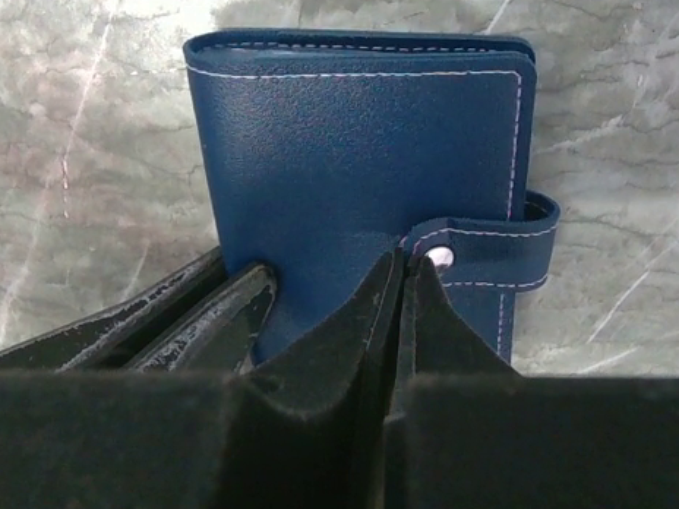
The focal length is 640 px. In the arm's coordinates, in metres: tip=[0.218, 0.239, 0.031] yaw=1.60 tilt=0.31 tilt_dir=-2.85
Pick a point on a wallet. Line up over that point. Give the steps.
Wallet: at (365, 126)
Going straight down, the gripper lands at: (410, 239)
Offset right in the image ≈ -0.009 m
Offset up in the image ≈ 0.031 m
Image right, in the arm's axes = (cos(yaw), sin(yaw)) = (cos(1.60), sin(1.60)) = (-0.029, 1.000)
Image up, in the arm's axes = (-sin(yaw), cos(yaw)) = (-1.000, -0.029)
Move = offset right * image right + offset up * image up = -0.009 * (-0.029, 1.000) + 0.031 * (-1.000, -0.029) = (-0.031, -0.010) m
Target = tip + move = (0.218, 0.239) + (-0.031, -0.010) = (0.187, 0.229) m
Distance to move = sqrt((-0.031)^2 + (-0.010)^2) = 0.033 m
Lined up before the move (within 0.02 m)? 0.033 >= 0.02, so no
